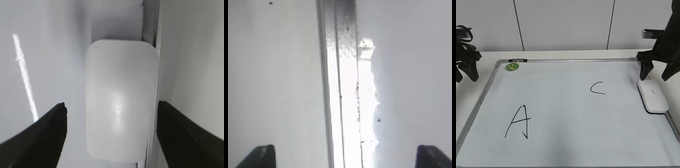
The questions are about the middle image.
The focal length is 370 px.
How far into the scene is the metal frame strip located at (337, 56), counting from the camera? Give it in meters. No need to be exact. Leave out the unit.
0.20
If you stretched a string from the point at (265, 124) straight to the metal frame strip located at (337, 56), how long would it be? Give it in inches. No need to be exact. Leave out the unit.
2
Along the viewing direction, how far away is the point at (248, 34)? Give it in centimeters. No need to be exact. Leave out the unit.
19
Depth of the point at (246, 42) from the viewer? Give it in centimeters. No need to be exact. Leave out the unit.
19
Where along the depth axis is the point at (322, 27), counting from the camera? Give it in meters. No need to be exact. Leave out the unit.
0.19
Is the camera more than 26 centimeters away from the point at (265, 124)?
No
